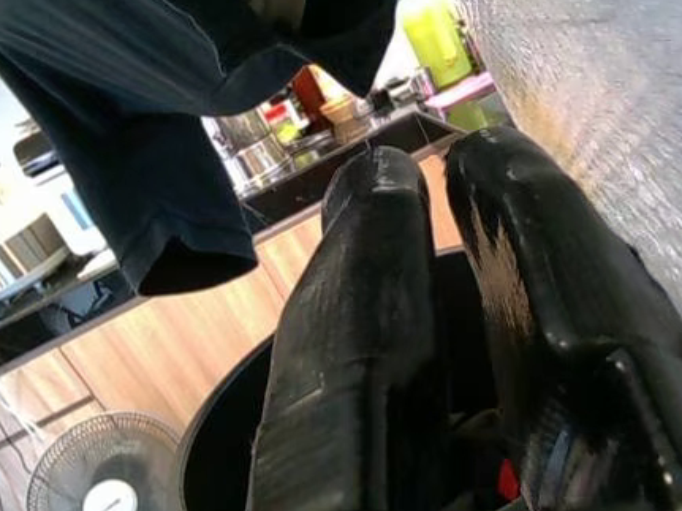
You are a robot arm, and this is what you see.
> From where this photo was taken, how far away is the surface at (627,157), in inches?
7.1 inches
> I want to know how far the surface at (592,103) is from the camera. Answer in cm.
18.4 centimetres
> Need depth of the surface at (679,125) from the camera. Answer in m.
0.139 metres
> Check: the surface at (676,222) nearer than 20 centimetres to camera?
yes
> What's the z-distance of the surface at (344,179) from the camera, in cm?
8.3 centimetres
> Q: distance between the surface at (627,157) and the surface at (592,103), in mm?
19 millimetres
